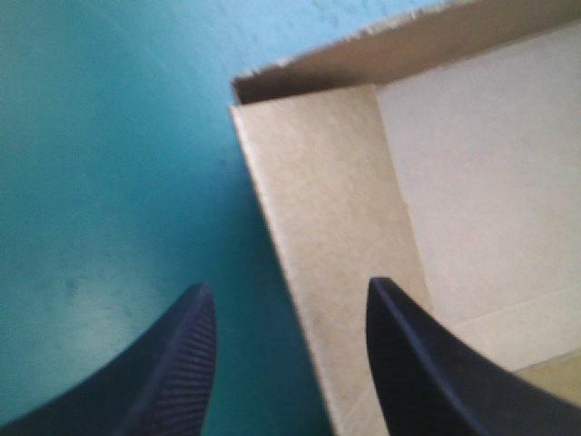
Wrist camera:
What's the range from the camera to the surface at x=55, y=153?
around 26.1 cm
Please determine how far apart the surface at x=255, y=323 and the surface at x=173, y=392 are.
around 19.1 cm
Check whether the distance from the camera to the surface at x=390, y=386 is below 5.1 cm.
no
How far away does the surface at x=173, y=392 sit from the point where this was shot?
around 8.0 cm
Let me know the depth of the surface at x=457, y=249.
around 26.5 cm
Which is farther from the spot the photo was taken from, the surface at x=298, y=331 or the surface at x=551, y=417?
the surface at x=298, y=331
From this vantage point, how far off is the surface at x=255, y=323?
around 26.7 cm
